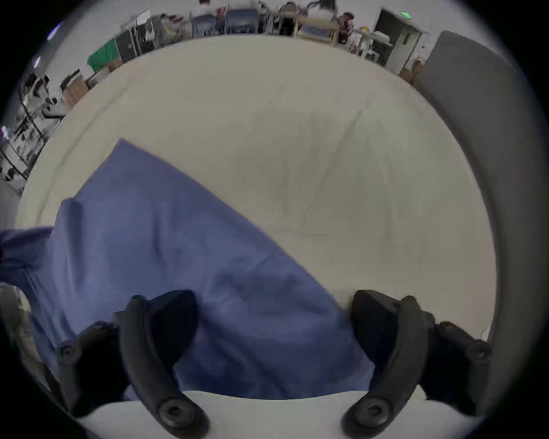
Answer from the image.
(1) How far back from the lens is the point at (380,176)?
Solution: Looks like 14.3 cm.
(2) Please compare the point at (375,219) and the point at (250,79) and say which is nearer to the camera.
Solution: That would be the point at (375,219).
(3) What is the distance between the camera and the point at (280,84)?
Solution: It's roughly 18.0 cm from the lens.
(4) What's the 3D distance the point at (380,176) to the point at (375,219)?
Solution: Close to 4.9 cm.
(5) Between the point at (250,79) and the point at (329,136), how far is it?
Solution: Roughly 15.9 cm in a straight line.
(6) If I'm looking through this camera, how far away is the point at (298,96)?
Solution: The depth is 17.2 cm.
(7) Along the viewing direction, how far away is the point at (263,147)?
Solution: Maybe 14.4 cm.
